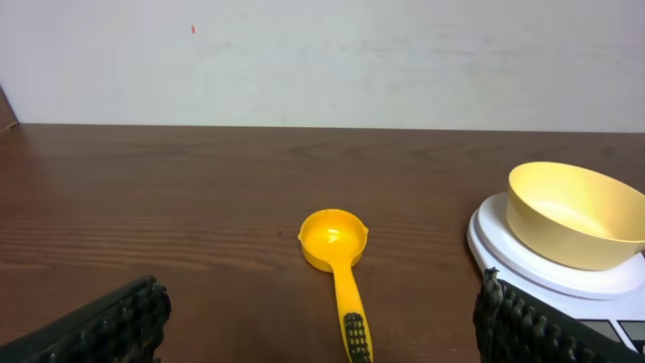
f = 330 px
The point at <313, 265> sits 0.32 m from the camera.
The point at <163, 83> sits 0.57 m from the camera.
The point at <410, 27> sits 0.52 m from the camera.
